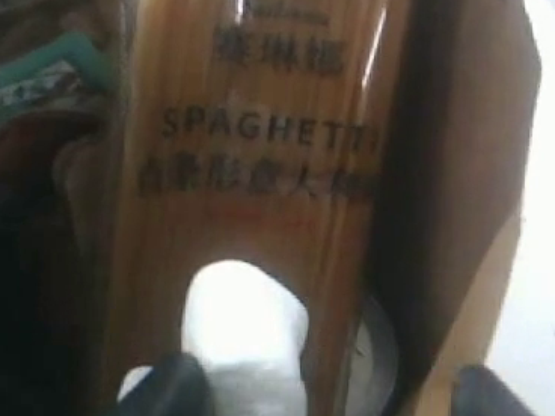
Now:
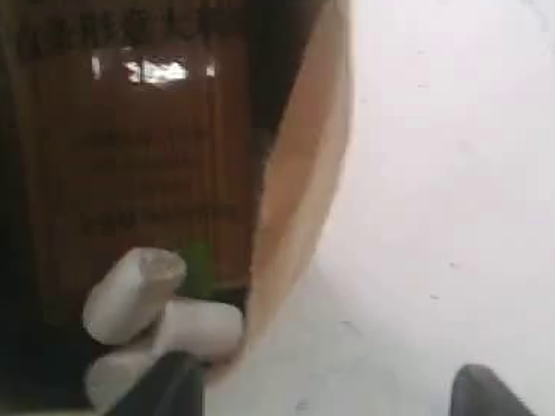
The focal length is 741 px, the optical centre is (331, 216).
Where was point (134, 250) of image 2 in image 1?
hidden
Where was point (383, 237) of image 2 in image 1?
hidden
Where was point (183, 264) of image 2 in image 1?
moved
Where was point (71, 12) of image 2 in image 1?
[202, 152]
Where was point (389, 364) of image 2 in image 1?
out of view
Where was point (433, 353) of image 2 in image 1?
out of view
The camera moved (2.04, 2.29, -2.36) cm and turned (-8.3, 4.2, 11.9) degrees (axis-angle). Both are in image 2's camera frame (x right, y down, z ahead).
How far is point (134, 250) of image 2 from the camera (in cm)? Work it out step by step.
Match in image 1: hidden, so can't triangulate
Depth by eye ~ 25.6 cm
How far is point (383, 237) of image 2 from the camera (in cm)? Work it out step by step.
Match in image 1: hidden, so can't triangulate
Depth by eye ~ 44.0 cm
